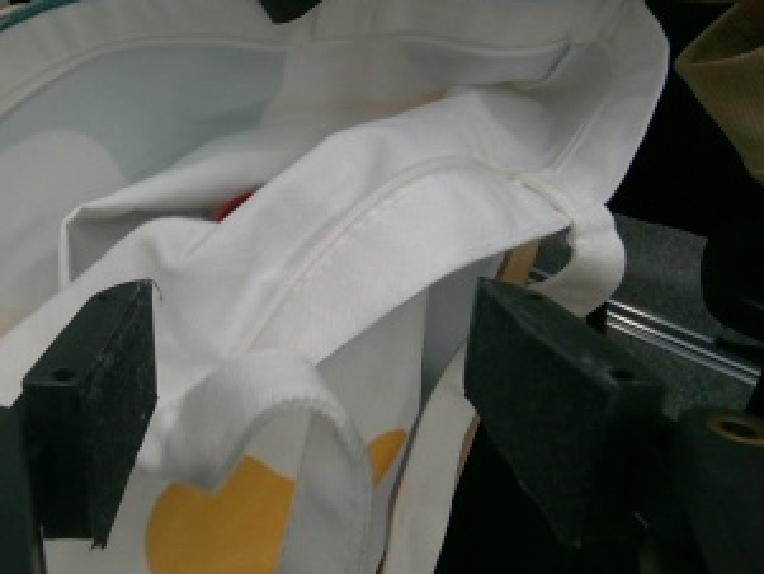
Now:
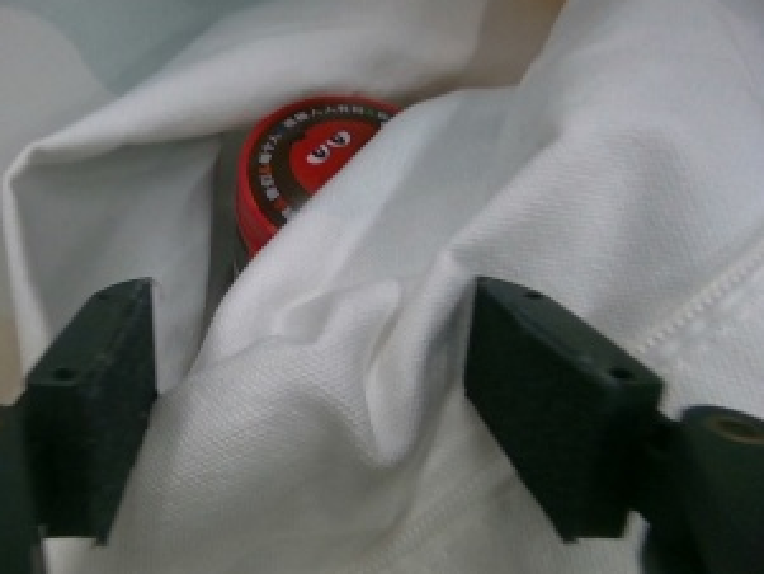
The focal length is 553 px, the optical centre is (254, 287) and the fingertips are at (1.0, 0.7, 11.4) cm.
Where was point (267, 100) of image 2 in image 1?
[229, 189]
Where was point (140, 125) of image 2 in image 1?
[147, 198]
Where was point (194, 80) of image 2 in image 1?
[182, 173]
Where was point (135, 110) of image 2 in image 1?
[145, 189]
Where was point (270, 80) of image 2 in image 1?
[230, 177]
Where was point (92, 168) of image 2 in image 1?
[115, 225]
